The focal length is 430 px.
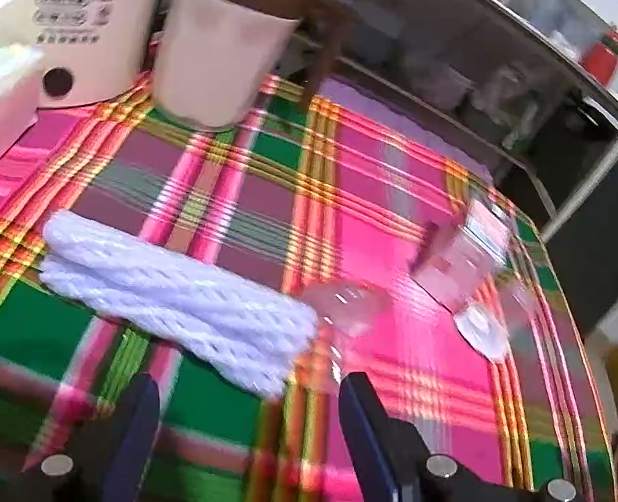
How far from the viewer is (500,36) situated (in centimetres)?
102.6

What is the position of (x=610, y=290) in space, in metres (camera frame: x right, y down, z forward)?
(1.124, 0.127, 1.292)

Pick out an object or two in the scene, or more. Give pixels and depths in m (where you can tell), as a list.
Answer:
- white foam net sleeve (176, 297)
- clear plastic cup (339, 308)
- pink carton (461, 259): 0.242 m
- pink jug (228, 37): 0.230 m

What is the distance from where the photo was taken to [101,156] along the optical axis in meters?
0.215

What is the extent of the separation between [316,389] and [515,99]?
114.3cm

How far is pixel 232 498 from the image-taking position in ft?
0.427

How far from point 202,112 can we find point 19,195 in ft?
0.448

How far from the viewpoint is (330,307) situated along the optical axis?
18.0 centimetres

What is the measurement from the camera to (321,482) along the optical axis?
15.0 cm

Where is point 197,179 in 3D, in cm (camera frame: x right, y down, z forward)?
(-6.3, -4.1, 23.8)

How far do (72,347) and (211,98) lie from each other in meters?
0.186

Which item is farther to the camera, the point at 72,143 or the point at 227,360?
the point at 72,143

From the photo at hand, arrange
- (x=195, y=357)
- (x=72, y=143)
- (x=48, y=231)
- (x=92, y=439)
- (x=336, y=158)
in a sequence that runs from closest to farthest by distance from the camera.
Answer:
(x=92, y=439) → (x=48, y=231) → (x=195, y=357) → (x=72, y=143) → (x=336, y=158)

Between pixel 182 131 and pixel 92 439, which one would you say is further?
pixel 182 131

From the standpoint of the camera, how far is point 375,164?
35.8 centimetres

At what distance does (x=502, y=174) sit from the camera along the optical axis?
1.277 m

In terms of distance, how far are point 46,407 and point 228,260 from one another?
112mm

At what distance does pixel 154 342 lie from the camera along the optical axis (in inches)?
6.24
